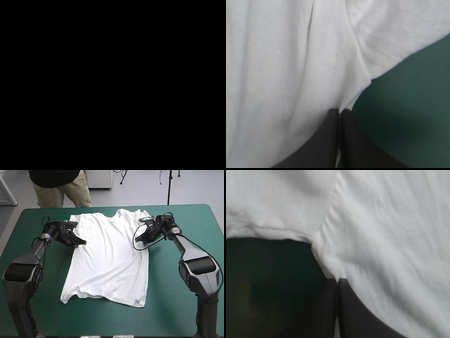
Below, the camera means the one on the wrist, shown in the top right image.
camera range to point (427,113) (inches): 4.7
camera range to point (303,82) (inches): 4.8
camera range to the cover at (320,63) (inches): 4.7
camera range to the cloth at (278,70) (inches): 5.0
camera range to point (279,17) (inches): 4.9
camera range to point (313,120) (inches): 4.8
